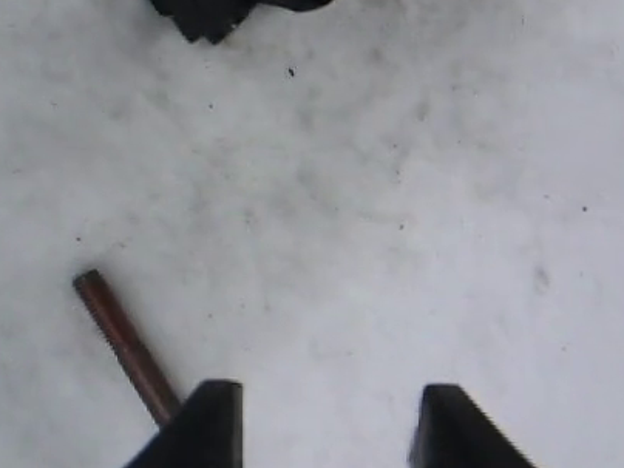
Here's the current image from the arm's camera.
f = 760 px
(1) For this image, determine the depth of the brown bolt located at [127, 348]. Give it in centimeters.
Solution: 24.5 centimeters.
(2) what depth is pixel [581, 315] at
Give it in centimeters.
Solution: 32.7 centimeters.
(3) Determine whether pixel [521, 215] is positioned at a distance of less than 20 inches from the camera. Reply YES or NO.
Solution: YES.
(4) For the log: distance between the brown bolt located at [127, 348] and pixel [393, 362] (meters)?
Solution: 0.102 meters.
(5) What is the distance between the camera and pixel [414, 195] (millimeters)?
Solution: 296 millimeters.
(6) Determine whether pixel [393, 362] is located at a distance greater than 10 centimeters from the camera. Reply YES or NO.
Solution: YES.
